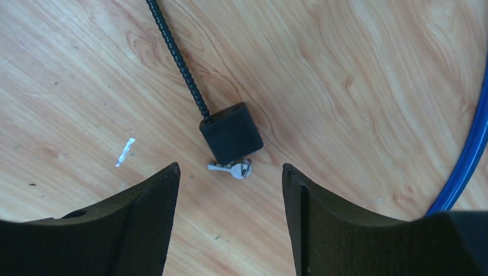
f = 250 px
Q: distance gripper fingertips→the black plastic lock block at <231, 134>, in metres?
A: 0.023 m
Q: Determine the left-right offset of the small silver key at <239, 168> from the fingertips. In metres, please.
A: 0.004 m to the right
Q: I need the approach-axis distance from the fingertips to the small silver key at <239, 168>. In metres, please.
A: 0.021 m
